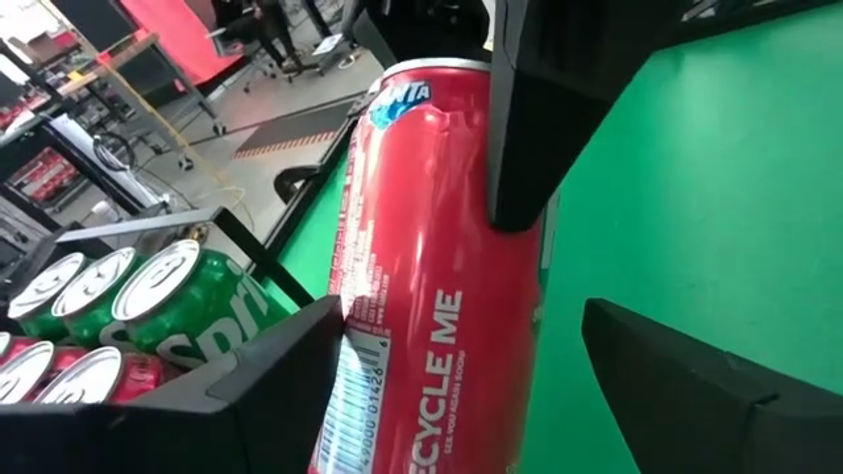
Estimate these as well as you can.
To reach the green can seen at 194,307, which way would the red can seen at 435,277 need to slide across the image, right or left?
Left.
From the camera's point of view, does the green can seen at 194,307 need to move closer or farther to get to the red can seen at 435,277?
Closer.
